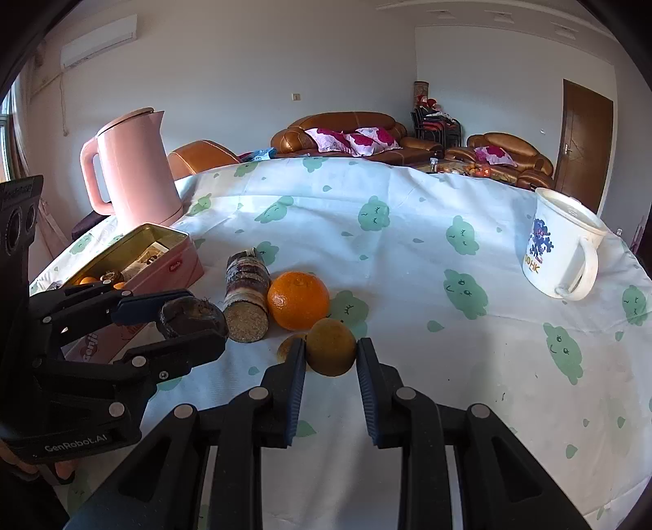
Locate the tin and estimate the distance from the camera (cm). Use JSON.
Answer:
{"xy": [179, 261], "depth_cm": 22.0}

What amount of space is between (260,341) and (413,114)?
4344mm

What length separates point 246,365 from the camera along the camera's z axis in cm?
16.3

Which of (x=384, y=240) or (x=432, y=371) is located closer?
(x=432, y=371)

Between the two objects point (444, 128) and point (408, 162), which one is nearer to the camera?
point (408, 162)

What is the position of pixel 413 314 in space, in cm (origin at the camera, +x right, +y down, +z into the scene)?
(6.7, 2.7, 19.2)

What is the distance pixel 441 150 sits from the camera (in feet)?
9.376

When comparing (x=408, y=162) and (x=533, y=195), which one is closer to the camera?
(x=533, y=195)

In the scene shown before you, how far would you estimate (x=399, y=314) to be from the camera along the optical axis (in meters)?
0.192

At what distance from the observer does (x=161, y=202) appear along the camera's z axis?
1.159 feet

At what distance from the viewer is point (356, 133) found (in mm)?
2526

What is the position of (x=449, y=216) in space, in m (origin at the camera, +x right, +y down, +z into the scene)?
(0.159, -0.085, 0.296)

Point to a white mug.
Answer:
(560, 252)

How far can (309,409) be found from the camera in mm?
137

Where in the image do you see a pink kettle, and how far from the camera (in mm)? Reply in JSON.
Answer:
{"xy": [131, 167], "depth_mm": 283}

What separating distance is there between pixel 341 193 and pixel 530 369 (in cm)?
32.0

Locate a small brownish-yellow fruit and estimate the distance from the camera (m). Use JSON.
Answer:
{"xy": [331, 346], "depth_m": 0.109}

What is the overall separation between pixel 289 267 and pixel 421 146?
3.345 m

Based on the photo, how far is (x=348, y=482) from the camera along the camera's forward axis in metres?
0.100

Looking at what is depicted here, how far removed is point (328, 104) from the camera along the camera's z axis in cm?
256.9

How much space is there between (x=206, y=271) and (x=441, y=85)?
4644 millimetres
